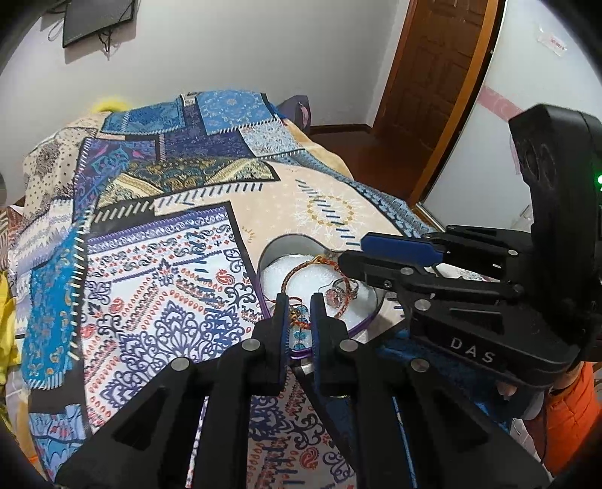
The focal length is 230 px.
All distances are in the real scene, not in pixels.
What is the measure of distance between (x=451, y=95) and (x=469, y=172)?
2.684 feet

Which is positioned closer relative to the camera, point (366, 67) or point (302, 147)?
point (302, 147)

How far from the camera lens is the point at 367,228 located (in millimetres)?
249

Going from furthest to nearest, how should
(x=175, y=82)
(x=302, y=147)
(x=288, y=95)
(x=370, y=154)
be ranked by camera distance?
(x=370, y=154) → (x=288, y=95) → (x=175, y=82) → (x=302, y=147)

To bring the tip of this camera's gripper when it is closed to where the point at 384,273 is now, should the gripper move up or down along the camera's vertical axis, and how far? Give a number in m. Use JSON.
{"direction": "up", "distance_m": 0.019}

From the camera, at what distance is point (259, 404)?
0.128m

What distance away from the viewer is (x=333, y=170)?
45.4 centimetres

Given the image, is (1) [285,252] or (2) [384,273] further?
(1) [285,252]

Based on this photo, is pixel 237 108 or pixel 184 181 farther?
pixel 237 108

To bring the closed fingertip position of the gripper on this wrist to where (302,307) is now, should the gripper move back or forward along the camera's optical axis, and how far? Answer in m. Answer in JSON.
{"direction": "forward", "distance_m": 0.029}

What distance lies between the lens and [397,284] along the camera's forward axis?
0.328 feet

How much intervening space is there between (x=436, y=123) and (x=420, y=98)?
247mm

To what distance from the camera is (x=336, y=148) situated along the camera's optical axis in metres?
1.678

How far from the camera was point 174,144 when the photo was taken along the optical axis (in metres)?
0.474

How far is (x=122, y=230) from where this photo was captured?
189 millimetres

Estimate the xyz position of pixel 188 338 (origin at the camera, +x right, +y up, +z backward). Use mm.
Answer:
(-89, -75, -155)

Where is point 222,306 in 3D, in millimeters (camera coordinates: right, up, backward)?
(-66, -53, -181)

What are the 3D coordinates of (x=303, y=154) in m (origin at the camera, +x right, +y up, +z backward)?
(0.005, 0.202, -0.507)

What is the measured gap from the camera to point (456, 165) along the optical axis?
0.901m

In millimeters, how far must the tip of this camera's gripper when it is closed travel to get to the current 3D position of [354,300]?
51

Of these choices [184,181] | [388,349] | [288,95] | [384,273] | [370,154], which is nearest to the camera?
[384,273]

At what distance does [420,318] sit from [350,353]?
2.9 cm

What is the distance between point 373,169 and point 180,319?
1.684 m

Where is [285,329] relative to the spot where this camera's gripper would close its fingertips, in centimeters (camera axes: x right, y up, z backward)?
(-0.6, -0.1, 3.9)

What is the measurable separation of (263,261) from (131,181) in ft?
0.676

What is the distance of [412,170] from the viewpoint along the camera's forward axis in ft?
5.622

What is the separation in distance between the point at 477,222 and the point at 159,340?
4.068 feet
